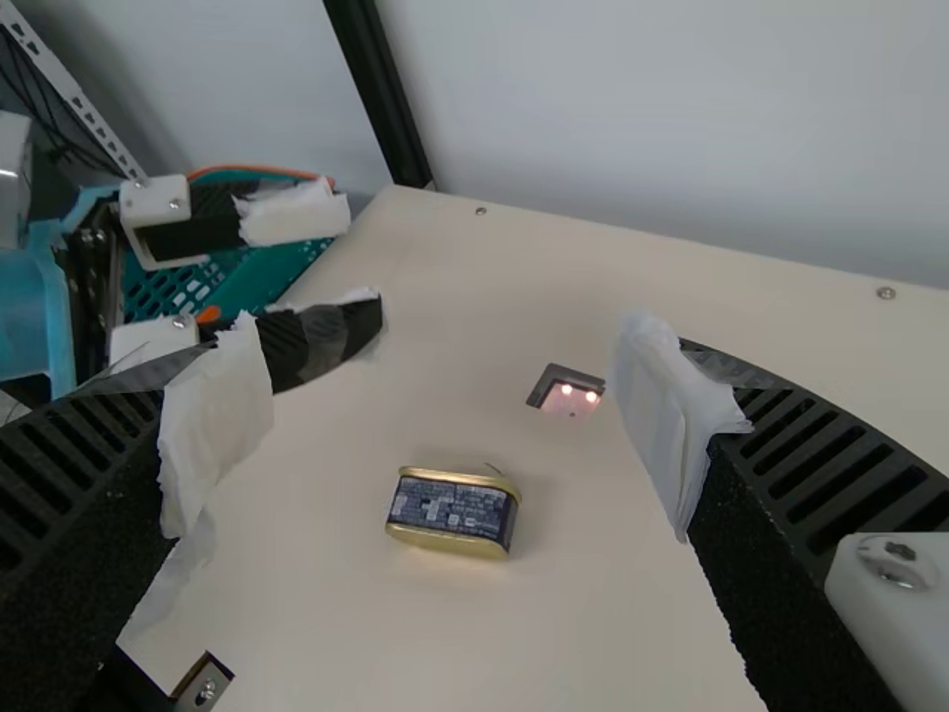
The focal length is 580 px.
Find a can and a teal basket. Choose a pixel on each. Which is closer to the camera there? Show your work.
Can: pixel (455, 512), depth ≈ 44.0 cm
Teal basket: pixel (248, 278), depth ≈ 68.3 cm
Depths: 44.0 < 68.3
Closer to the camera: can
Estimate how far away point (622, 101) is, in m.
0.585
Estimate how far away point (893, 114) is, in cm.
46.7
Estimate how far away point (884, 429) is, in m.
0.448
